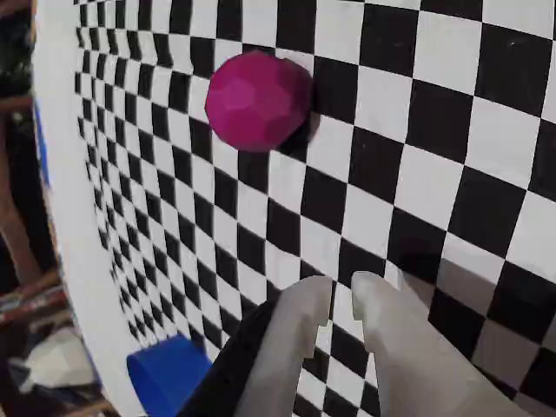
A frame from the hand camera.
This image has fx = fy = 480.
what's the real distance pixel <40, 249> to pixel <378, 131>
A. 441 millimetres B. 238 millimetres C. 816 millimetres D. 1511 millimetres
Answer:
C
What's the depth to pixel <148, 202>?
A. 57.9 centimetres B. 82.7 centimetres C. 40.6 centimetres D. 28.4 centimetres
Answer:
D
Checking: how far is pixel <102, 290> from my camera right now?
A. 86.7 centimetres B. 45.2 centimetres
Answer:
B
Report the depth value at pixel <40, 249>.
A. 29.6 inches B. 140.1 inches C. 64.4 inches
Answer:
A
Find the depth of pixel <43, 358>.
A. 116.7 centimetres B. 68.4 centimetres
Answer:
A
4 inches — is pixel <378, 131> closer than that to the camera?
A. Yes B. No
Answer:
B
